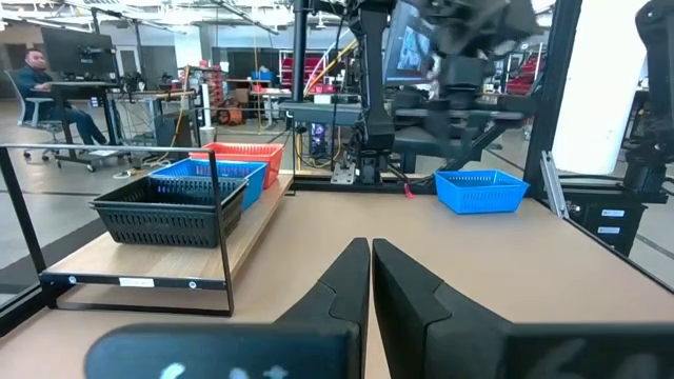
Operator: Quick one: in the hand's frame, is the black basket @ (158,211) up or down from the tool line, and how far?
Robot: Down 10.1 cm.
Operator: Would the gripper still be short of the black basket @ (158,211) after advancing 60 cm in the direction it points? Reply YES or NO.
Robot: NO.
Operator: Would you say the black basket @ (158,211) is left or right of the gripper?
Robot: Left.
